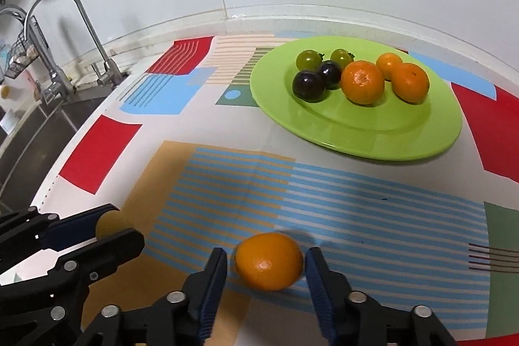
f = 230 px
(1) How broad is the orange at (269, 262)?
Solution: 33 mm.
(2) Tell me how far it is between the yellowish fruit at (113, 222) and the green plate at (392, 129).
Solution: 214 mm.
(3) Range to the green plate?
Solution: 167 mm.
